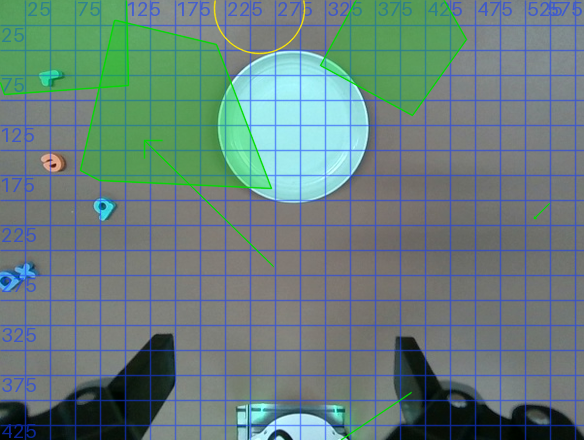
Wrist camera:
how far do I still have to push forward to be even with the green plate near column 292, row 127 368 millimeters.
